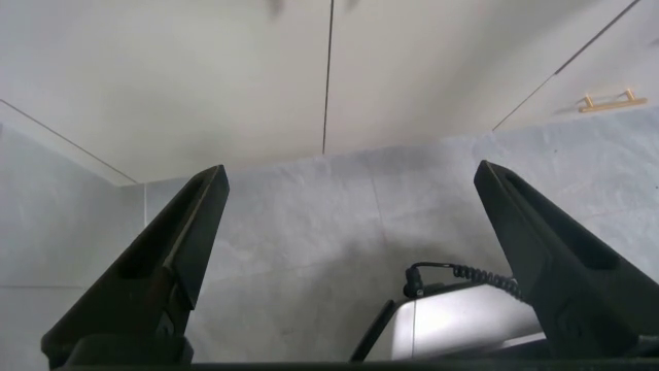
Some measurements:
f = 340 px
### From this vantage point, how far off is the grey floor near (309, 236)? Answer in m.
approx. 0.761 m

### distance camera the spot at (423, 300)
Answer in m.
approx. 0.527 m

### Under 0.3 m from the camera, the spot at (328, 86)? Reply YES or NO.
NO

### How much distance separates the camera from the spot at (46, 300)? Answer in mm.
approx. 460 mm

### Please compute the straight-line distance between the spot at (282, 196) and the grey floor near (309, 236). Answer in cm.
approx. 11.1 cm

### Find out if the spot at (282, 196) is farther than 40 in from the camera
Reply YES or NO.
NO

